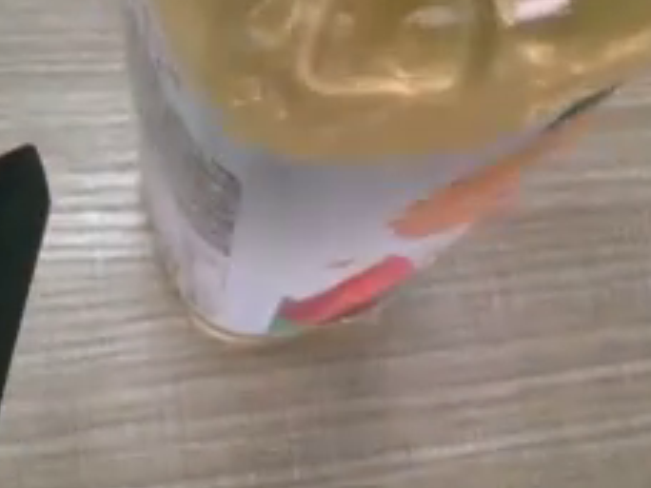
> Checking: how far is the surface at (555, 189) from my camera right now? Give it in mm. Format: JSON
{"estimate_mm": 237}
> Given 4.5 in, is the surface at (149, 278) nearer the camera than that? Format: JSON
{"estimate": false}
